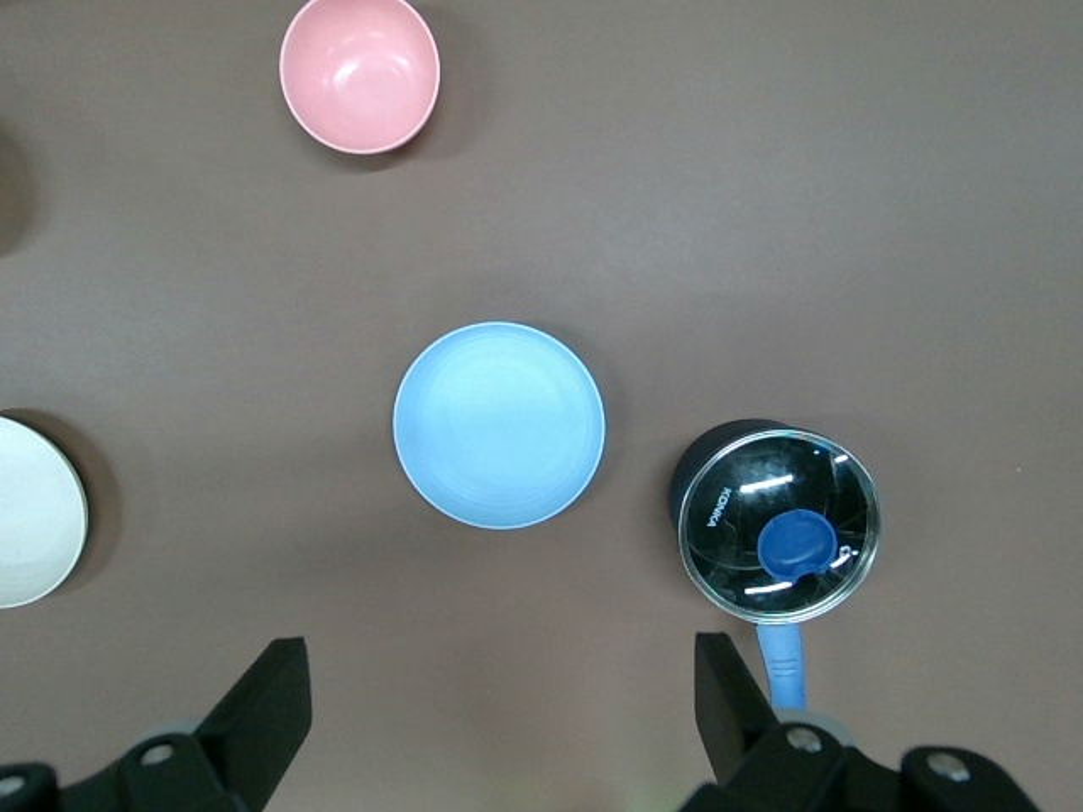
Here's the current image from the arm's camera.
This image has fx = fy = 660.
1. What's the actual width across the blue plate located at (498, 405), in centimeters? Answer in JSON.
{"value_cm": 19.8}
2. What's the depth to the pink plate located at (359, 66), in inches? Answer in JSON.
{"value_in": 23.4}
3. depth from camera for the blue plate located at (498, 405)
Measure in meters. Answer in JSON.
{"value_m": 0.631}
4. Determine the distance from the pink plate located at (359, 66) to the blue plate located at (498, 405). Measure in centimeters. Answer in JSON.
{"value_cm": 33.6}
